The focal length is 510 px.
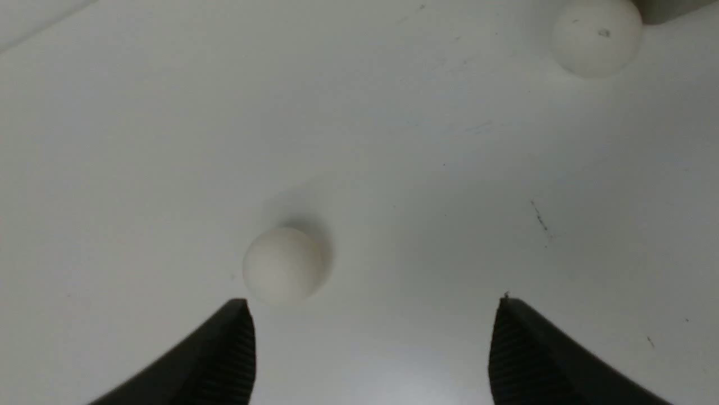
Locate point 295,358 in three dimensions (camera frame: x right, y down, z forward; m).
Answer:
(-0.034, 0.078, 0.265)

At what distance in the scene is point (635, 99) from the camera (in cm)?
25.6

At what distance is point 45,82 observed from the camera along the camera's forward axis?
13.78 inches

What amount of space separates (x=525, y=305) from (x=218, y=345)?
0.213 feet

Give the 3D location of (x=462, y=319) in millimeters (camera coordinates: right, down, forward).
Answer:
(50, 54, 250)

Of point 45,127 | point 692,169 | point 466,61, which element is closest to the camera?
point 692,169

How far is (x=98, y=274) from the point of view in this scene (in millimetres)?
304

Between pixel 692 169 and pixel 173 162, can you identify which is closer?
pixel 692 169

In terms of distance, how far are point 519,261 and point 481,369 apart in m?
0.055

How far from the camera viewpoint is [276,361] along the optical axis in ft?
0.875

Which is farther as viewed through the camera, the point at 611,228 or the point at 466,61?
the point at 466,61

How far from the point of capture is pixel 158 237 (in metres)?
0.300

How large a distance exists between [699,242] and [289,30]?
25.0cm

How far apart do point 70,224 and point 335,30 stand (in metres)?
0.203

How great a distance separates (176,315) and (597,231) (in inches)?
8.92

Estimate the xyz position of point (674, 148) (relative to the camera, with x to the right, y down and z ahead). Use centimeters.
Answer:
(15.1, -2.9, 24.7)

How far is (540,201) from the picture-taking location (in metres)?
0.255

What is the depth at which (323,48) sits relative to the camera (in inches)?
12.04

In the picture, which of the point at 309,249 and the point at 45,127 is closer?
the point at 309,249

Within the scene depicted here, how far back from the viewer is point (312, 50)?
30.7 centimetres

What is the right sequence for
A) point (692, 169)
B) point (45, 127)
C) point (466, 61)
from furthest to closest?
point (45, 127)
point (466, 61)
point (692, 169)

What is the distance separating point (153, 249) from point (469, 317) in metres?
0.185

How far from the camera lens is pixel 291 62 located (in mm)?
308
